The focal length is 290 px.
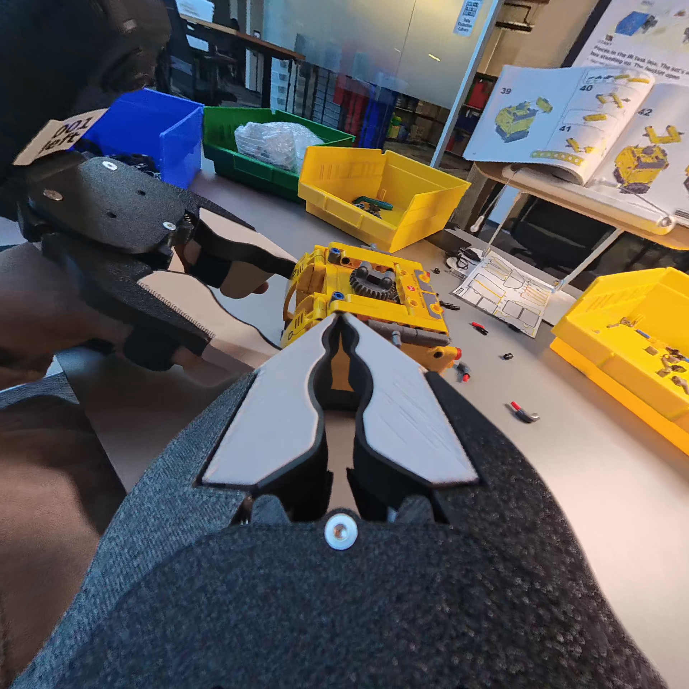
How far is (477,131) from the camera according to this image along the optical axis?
427mm

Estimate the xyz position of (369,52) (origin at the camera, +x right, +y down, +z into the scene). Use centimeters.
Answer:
(32.5, -385.7, 381.9)

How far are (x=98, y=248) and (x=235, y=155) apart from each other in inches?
19.72

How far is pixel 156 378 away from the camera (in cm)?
21.8

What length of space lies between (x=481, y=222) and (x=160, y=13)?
2237mm

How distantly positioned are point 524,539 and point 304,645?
4.2cm

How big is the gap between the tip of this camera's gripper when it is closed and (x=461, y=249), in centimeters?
50.9

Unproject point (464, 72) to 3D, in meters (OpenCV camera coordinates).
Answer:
(1.363, -3.088, 3.283)

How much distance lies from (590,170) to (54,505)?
603mm

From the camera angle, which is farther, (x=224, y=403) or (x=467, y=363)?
(x=467, y=363)

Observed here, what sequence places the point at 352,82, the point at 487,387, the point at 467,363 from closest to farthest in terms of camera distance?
the point at 487,387
the point at 467,363
the point at 352,82

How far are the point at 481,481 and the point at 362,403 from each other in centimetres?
4.6

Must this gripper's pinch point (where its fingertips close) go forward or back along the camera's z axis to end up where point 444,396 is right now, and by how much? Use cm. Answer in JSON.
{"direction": "back", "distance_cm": 6.6}

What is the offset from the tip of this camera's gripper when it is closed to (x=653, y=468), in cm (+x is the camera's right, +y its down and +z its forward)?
(29.2, 13.2, 12.0)

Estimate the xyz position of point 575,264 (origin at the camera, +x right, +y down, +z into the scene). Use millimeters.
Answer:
(1382, -480, 1730)

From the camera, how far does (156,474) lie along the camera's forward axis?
6.5 cm

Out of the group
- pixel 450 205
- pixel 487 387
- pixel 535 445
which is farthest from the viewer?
pixel 450 205

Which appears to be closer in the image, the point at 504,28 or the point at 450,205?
the point at 450,205

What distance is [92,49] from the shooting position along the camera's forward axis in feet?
0.294

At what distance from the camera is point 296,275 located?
20.0cm

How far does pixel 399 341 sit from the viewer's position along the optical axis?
0.152 meters

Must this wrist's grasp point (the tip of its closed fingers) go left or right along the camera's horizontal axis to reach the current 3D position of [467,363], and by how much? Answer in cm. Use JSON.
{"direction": "right", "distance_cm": 13.8}

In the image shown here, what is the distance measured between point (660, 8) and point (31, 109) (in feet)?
2.066

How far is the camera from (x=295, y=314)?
0.570ft

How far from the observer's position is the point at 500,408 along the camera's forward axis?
285 millimetres

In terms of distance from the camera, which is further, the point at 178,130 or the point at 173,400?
the point at 178,130

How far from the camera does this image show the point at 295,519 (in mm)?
171
